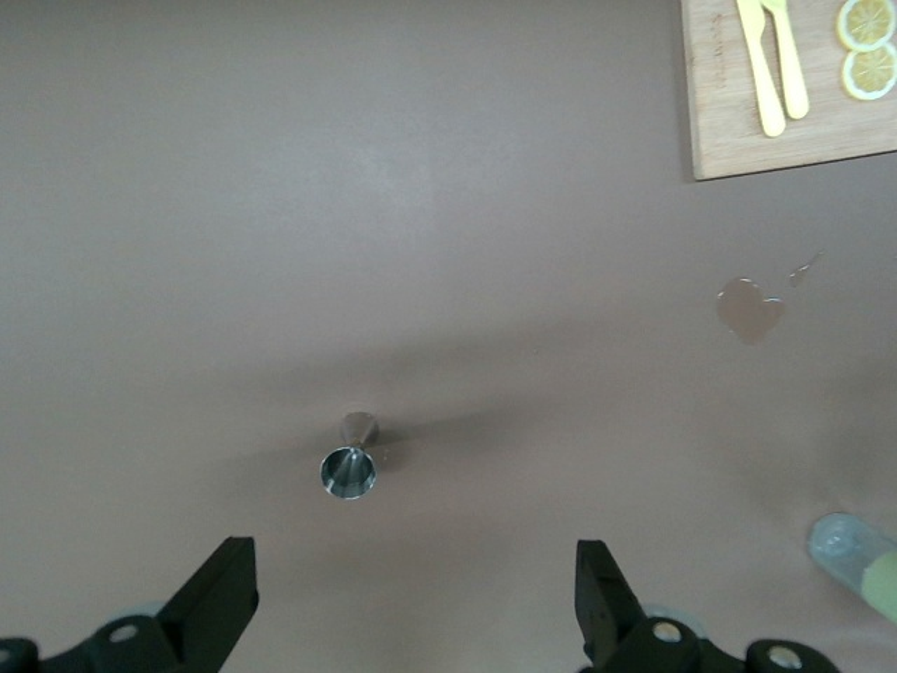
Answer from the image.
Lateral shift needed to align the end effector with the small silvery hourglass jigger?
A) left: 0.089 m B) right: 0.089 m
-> A
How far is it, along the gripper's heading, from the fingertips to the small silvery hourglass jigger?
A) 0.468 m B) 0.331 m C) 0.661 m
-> B
